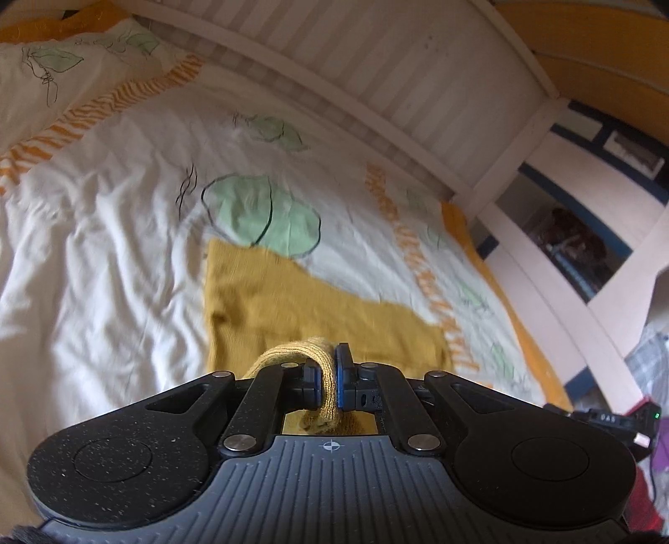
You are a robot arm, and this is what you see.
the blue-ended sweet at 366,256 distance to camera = Not in the image
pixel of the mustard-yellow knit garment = 317,309
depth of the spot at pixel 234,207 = 0.481 m
